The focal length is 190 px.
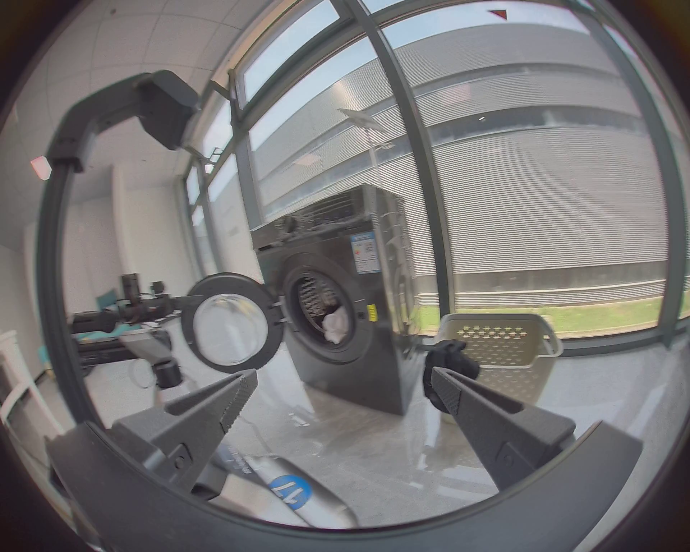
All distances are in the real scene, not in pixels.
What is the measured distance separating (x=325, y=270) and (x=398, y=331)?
0.304 meters

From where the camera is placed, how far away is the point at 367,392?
692 millimetres

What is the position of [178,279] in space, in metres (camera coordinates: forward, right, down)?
(3.262, -3.602, 0.078)

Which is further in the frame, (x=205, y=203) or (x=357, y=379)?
(x=205, y=203)

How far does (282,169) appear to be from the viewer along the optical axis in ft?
4.386

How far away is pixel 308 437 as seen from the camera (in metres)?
0.650

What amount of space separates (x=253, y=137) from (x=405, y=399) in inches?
90.44

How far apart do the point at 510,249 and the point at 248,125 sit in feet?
7.372

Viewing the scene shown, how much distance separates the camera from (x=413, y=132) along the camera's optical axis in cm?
64.6

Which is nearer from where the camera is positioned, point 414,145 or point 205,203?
point 414,145

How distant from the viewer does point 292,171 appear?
127.8cm

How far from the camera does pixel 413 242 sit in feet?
2.823

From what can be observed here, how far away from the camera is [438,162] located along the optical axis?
2.253ft

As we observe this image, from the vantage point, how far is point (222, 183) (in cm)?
210.0

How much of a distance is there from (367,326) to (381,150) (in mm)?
879

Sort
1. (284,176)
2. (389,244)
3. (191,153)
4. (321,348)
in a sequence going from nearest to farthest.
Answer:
(389,244)
(321,348)
(284,176)
(191,153)

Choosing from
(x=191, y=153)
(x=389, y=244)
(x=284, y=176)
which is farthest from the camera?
(x=191, y=153)

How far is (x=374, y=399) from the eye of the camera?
0.683 m

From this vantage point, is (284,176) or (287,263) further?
(284,176)

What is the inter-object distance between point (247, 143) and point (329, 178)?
3.864 ft

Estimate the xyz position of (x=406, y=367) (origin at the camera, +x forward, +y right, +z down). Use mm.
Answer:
(648, 241, 348)

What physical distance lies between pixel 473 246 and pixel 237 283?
3.333 feet

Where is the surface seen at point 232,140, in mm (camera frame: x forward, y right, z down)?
(1430, -1100, -1343)
